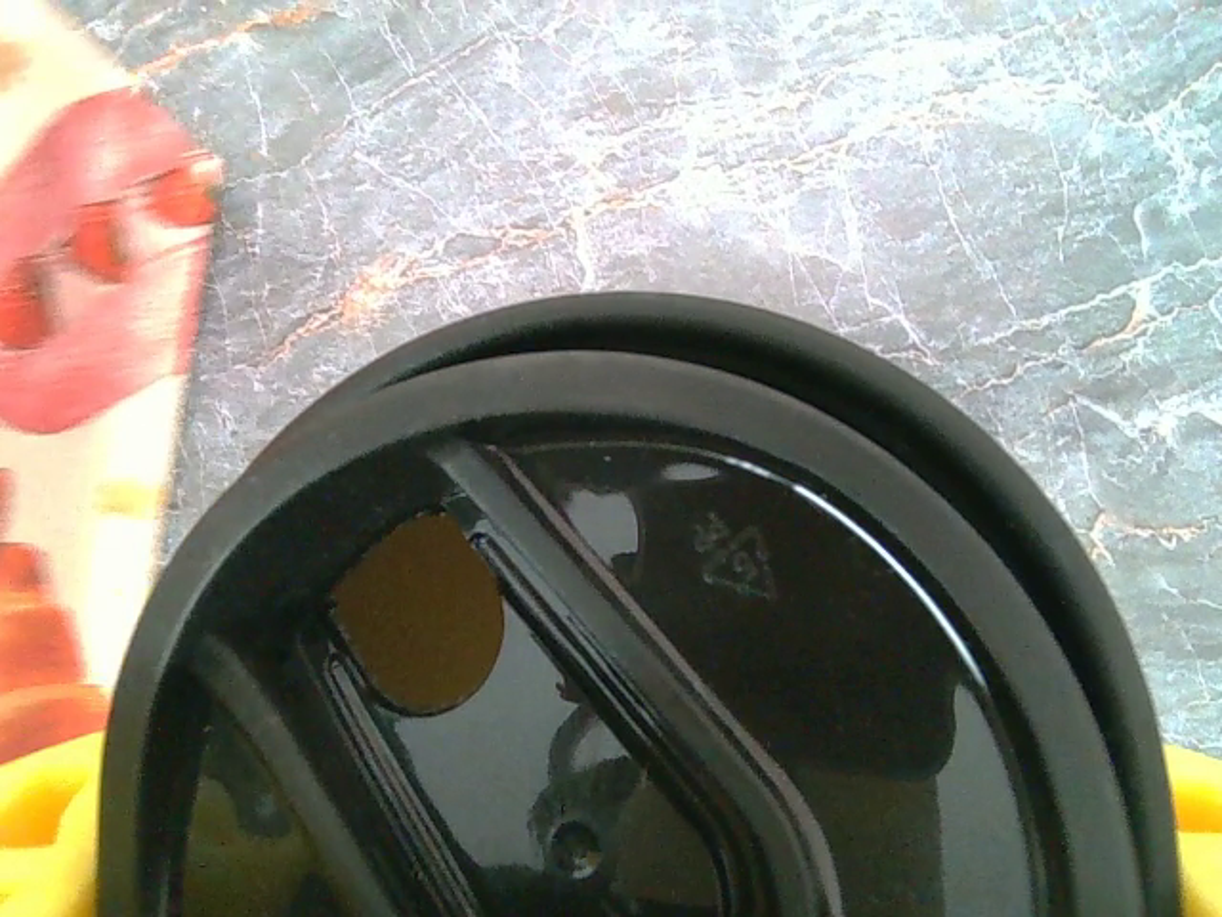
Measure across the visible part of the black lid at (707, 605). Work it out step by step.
Real size ~ 8.8 cm
Edge pixels: (149, 605), (1110, 605)
Apparent size = 1110 - 149 = 961 px
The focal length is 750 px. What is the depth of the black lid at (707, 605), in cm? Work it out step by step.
Distance = focal length * real size / apparent size = 750 * 8.8 / 961 = 6.9 cm
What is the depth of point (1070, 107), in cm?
18.7
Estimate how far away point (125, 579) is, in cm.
20.2
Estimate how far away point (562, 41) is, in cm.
21.3
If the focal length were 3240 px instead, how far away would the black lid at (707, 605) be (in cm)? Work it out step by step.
Distance = focal length * real size / apparent size = 3240 * 8.8 / 961 = 29.7 cm
